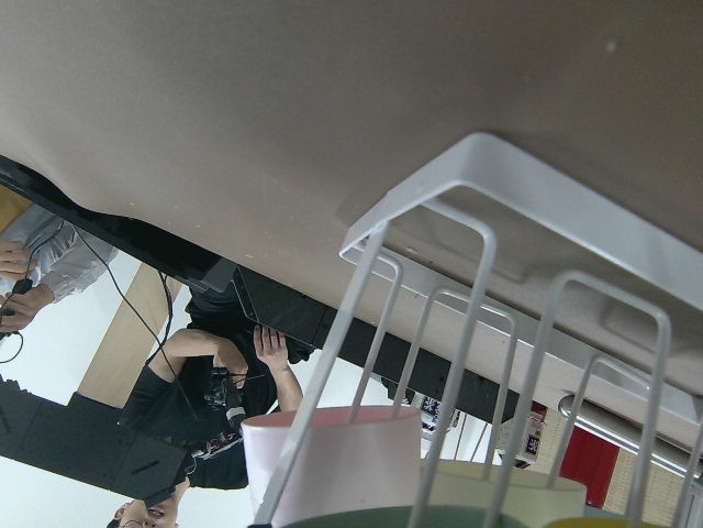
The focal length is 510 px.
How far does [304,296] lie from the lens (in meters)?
0.557

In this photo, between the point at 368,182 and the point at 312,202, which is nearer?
the point at 368,182

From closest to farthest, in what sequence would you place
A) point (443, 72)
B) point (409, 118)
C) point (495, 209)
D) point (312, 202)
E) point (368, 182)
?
point (443, 72)
point (409, 118)
point (495, 209)
point (368, 182)
point (312, 202)

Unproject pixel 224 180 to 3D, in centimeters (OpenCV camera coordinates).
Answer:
(-6.4, -4.3, 25.7)

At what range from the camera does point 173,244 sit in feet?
1.850

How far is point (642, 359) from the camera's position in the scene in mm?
256

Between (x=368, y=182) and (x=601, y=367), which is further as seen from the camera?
(x=601, y=367)

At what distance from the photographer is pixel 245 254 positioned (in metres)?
0.457

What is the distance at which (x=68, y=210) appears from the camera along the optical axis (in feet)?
1.679

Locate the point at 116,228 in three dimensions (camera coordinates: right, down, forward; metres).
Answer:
(-0.248, -0.041, 0.539)

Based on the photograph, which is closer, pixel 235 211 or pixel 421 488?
pixel 421 488

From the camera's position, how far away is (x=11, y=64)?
21.8 cm

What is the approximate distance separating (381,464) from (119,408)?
0.988 m

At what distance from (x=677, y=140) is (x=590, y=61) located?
0.088 feet

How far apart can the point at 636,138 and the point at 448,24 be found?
45 mm

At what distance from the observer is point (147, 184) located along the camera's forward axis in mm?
340

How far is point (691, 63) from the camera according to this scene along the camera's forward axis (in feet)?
0.269

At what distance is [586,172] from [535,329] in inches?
6.31

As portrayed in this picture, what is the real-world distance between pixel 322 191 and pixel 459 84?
11.0 cm

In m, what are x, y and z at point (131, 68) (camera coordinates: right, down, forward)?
(-0.075, -0.067, 0.173)

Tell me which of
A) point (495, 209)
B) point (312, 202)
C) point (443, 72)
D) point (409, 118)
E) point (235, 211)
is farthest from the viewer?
point (235, 211)

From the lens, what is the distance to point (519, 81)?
10.3 cm

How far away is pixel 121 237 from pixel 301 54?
1.555 ft
